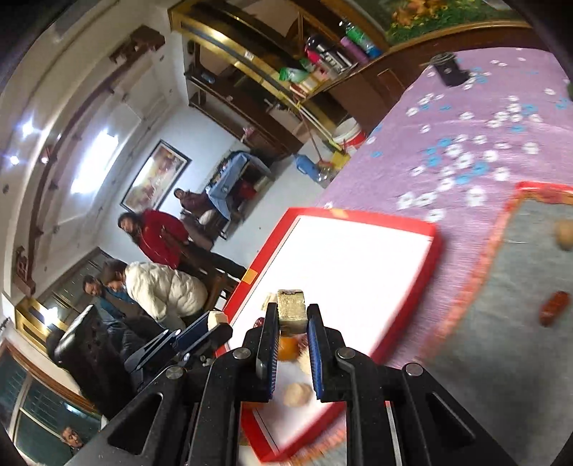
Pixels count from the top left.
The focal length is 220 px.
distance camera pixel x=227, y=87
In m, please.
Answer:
Pixel x=227, y=87 sits about 2.8 metres away.
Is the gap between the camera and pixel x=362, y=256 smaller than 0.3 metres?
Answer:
yes
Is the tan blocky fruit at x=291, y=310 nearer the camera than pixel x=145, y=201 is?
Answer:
yes
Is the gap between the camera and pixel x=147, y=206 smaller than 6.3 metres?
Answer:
yes
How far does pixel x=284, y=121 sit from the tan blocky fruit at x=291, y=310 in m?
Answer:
Looks like 4.1 metres.
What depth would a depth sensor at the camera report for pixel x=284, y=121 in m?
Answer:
It's roughly 3.4 metres from the lens.
